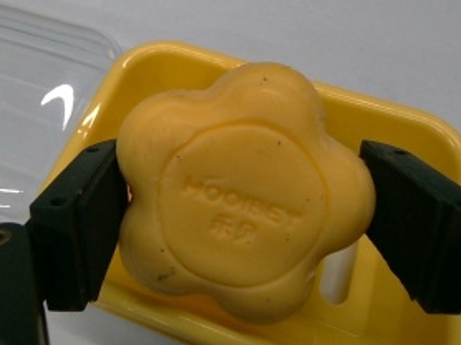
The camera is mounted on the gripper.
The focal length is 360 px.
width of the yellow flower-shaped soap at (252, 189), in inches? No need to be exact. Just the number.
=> 2
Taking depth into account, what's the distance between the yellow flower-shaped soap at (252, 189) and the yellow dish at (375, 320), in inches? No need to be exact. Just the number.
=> 3
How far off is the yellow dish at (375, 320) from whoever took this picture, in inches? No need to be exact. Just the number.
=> 5
